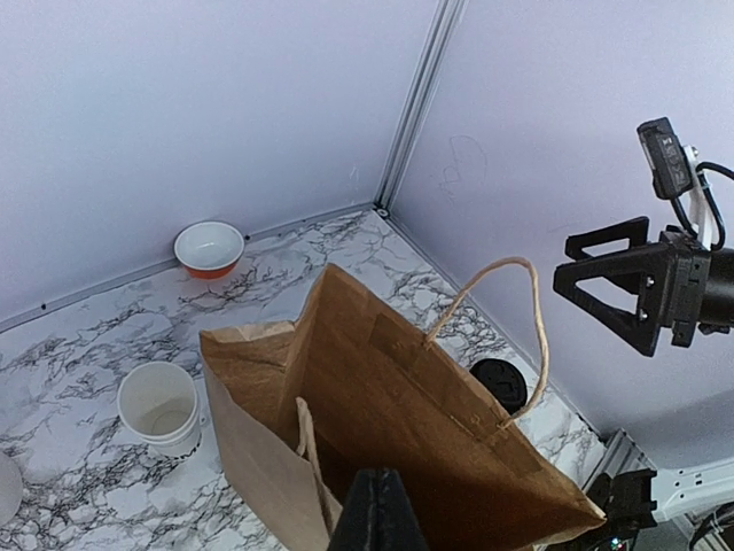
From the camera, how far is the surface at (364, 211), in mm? About 857 mm
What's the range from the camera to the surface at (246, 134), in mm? About 576 mm
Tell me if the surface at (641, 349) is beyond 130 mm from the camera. Yep
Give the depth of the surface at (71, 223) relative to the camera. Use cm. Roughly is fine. About 46 cm
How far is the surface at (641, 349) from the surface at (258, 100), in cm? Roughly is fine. About 59 cm
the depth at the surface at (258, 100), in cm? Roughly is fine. About 54 cm
